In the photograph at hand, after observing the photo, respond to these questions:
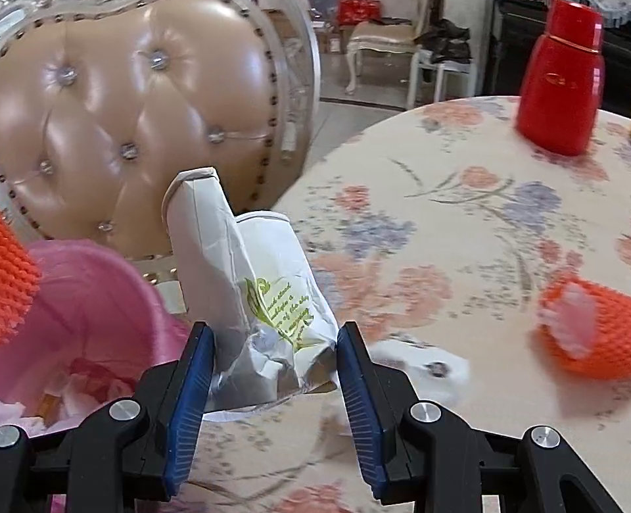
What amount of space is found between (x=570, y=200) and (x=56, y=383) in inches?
25.63

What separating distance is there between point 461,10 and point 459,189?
2.366 m

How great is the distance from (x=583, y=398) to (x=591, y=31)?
1.681 ft

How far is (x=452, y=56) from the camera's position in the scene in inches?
81.51

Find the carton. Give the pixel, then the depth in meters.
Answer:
[252,308], 0.114 meters

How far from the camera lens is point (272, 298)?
0.391ft

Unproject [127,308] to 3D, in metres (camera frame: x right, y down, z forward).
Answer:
(-0.162, 0.046, 0.322)

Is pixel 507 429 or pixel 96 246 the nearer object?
pixel 507 429

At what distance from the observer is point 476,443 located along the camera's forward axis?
0.067 meters

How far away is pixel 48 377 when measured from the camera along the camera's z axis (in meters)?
0.358

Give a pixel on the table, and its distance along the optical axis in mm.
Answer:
[502,229], 402 mm

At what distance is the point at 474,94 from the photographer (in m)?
2.272

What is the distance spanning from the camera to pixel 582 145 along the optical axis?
0.529 meters

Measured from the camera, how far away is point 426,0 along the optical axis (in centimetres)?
222.6

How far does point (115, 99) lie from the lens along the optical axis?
442 mm

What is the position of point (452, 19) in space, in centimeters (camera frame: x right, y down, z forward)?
(92.4, -149.8, 218.5)

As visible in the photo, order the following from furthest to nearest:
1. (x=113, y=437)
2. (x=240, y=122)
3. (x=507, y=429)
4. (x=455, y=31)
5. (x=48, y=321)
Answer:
1. (x=455, y=31)
2. (x=240, y=122)
3. (x=48, y=321)
4. (x=507, y=429)
5. (x=113, y=437)

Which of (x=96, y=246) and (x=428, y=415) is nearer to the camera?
(x=428, y=415)

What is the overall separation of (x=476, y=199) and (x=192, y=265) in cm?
39.5
